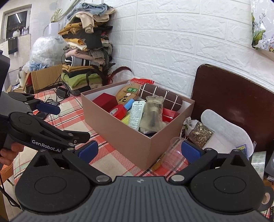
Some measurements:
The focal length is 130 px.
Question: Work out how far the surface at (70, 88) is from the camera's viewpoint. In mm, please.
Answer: 620 millimetres

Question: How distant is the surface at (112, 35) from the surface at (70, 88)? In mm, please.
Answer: 381 millimetres

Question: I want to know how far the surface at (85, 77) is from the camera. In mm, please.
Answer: 602 millimetres

